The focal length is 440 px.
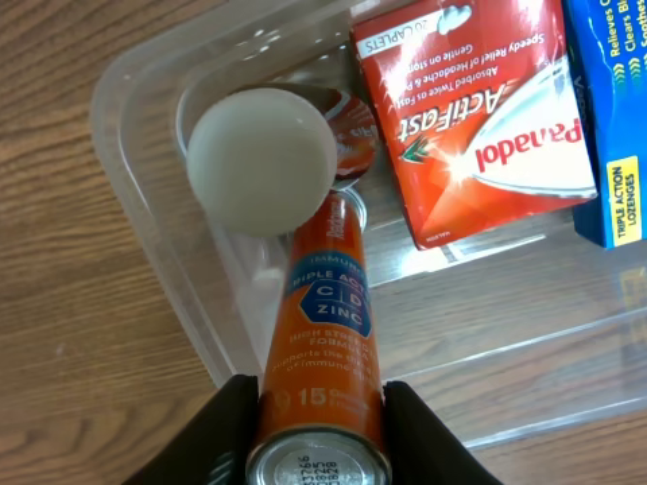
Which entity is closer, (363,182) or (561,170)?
(561,170)

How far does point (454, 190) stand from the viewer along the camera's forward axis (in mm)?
166

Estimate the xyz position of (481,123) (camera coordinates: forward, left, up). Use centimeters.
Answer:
(15.8, -5.7, 4.3)

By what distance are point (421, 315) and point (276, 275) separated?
0.077m

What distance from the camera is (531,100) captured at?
0.155 metres

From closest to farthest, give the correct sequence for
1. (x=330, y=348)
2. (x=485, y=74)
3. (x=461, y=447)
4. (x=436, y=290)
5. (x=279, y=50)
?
(x=461, y=447), (x=330, y=348), (x=485, y=74), (x=279, y=50), (x=436, y=290)

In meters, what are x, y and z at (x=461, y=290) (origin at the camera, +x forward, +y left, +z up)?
(0.220, -0.069, -0.024)

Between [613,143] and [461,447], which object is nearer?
[461,447]

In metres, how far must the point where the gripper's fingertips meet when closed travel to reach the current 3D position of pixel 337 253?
0.040

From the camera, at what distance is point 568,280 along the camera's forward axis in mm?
216

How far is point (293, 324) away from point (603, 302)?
0.191m

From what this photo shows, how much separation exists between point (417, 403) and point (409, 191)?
0.101 m

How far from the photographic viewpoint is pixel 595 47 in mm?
148

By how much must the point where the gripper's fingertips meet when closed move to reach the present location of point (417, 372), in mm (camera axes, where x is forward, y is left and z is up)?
(142, -53, -36)

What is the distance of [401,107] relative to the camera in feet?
0.515

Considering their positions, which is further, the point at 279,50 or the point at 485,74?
the point at 279,50

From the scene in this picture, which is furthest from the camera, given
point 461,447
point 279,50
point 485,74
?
point 279,50

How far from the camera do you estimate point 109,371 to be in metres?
0.245

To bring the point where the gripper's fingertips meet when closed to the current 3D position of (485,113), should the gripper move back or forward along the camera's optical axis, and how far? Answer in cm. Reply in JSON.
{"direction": "forward", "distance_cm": 6.2}

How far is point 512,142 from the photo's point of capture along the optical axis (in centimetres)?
15.9

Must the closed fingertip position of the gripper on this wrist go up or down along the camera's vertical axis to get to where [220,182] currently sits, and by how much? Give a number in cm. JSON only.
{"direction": "up", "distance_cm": 4.6}

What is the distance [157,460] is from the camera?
60 millimetres

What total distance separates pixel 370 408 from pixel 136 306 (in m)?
0.184

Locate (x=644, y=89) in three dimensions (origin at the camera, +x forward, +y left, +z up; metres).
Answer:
(0.151, -0.111, 0.053)

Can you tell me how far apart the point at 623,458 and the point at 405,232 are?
19.1cm

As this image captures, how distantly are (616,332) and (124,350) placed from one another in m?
0.262

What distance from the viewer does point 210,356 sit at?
23.8 cm
